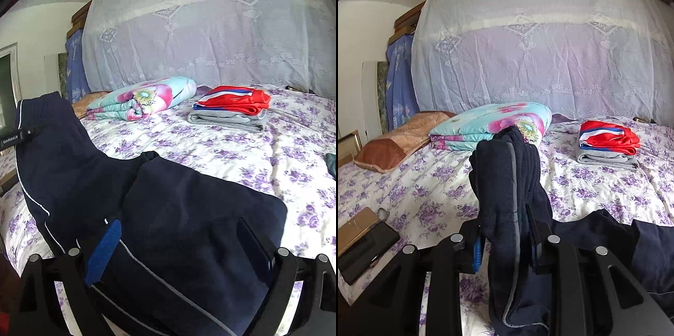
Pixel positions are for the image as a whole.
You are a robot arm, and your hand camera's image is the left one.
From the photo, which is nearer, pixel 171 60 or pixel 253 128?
pixel 253 128

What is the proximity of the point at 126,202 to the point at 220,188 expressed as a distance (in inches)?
4.86

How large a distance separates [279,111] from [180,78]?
1.648 ft

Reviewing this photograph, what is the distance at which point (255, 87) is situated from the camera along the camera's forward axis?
21.84 inches

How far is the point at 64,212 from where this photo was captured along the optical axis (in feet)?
0.645

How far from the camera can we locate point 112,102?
61.6 cm

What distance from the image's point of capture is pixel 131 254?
147mm

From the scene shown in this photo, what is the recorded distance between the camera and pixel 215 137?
388mm

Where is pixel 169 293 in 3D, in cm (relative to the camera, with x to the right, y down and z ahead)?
(-0.1, 10.8, 10.7)

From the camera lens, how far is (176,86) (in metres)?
0.661

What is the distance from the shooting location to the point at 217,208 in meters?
0.169

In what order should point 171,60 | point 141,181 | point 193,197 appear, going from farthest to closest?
point 171,60
point 141,181
point 193,197

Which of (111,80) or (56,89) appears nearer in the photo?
(111,80)

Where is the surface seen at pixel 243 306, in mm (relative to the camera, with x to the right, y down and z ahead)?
(62, 118, 85)

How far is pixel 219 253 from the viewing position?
5.18 inches

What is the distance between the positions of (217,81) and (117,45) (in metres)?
0.707

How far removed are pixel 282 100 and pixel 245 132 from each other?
0.316m

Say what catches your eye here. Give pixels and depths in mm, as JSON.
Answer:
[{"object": "folded floral quilt", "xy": [142, 100], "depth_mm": 528}, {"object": "bed", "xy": [230, 155], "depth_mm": 299}]
